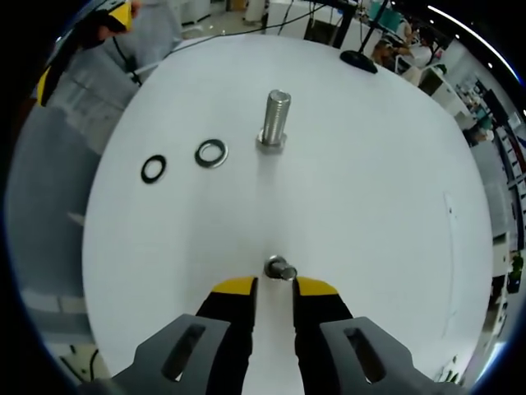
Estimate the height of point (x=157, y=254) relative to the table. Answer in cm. 0.0 cm.
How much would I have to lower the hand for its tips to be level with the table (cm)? 1.5 cm.
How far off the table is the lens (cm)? 15.2 cm.
